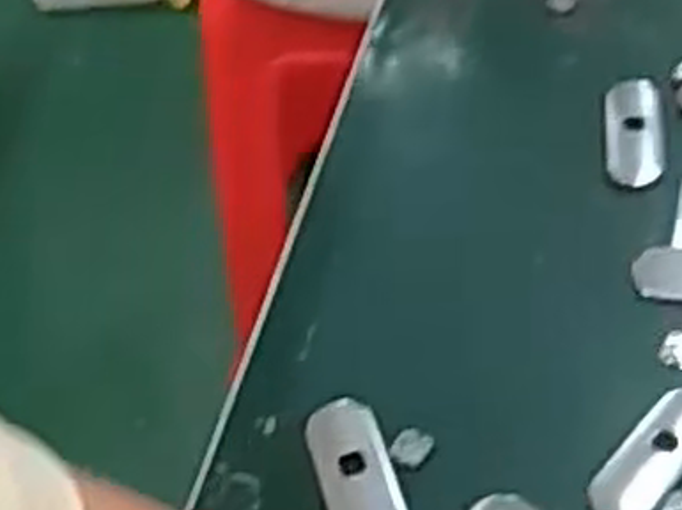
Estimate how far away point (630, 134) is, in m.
0.466
